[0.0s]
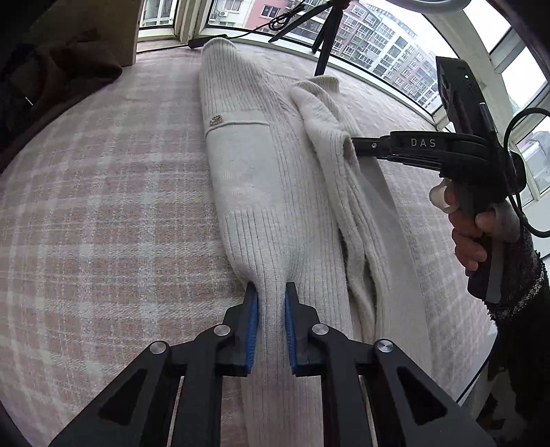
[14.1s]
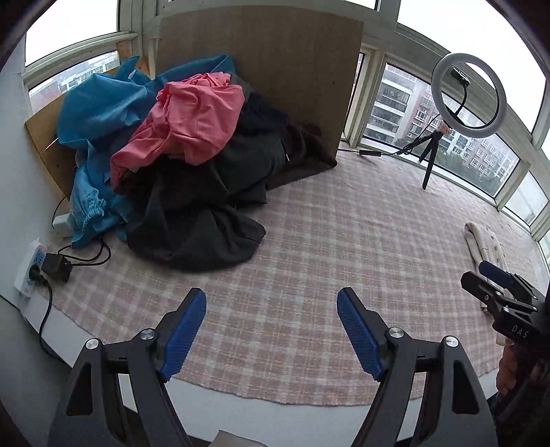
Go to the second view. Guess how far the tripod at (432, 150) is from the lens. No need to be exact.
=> 476 mm
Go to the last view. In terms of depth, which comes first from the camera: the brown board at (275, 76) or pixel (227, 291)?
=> Pixel (227, 291)
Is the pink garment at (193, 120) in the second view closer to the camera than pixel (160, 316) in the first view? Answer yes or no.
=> No
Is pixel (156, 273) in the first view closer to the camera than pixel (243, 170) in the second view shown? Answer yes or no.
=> Yes
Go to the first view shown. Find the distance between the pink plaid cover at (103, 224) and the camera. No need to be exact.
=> 112 mm
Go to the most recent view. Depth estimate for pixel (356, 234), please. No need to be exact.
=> 379 mm
